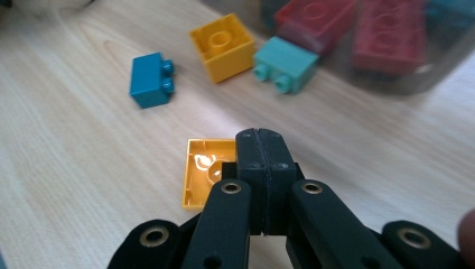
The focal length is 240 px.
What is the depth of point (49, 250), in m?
0.123
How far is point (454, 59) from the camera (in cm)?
13.7
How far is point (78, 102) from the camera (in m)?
0.171
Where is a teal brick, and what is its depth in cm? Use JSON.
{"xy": [282, 62], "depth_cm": 13.8}
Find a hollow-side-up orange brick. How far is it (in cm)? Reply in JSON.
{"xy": [197, 170], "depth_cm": 10.8}
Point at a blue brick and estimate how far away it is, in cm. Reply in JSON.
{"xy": [148, 81], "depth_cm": 14.8}
